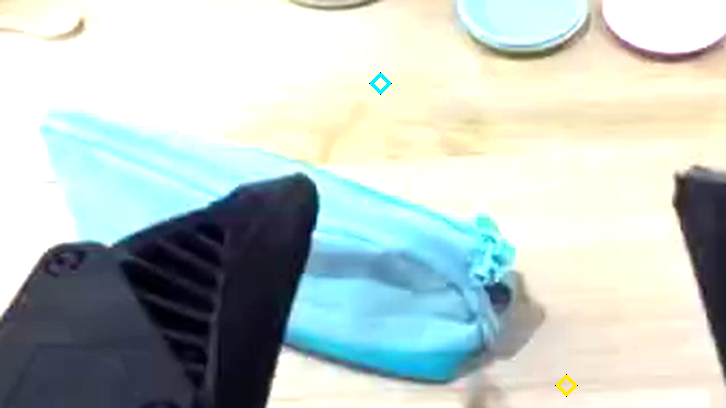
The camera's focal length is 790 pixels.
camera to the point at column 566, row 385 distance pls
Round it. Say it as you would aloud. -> Fourteen inches
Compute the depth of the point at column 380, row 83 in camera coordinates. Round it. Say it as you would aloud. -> Nineteen inches
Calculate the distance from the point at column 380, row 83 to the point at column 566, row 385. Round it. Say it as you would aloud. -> Eight inches
